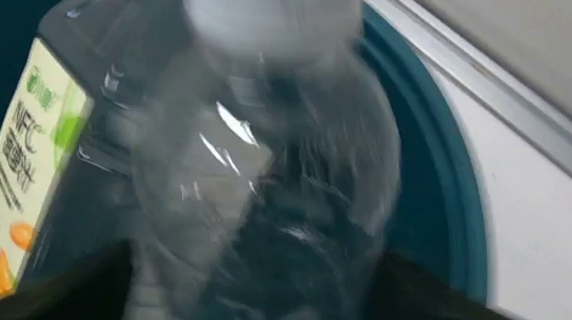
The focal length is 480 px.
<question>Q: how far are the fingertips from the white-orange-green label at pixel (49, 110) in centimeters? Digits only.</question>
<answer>7.7</answer>
